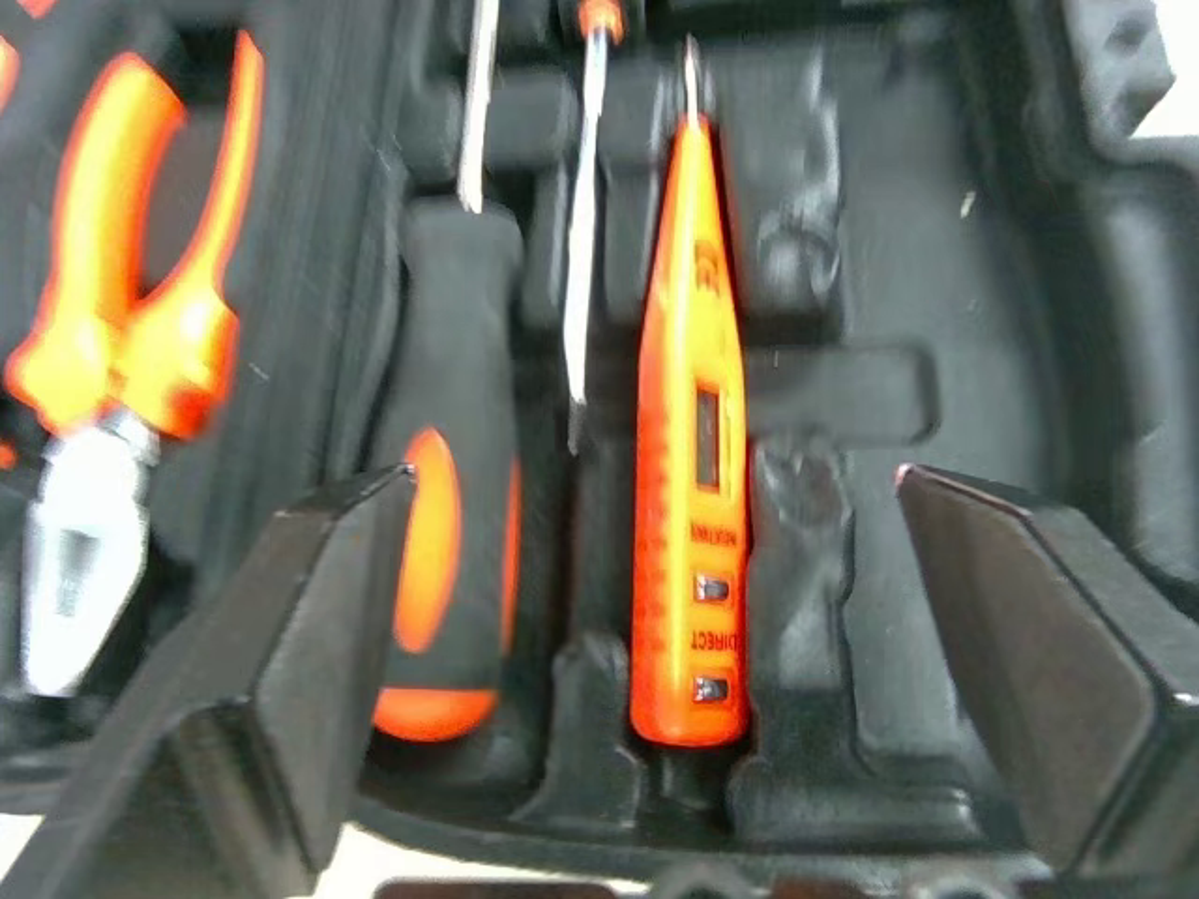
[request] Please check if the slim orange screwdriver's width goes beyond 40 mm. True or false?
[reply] false
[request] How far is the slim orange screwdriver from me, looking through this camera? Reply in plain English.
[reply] Seen from the camera, the slim orange screwdriver lies at a depth of 125 mm.
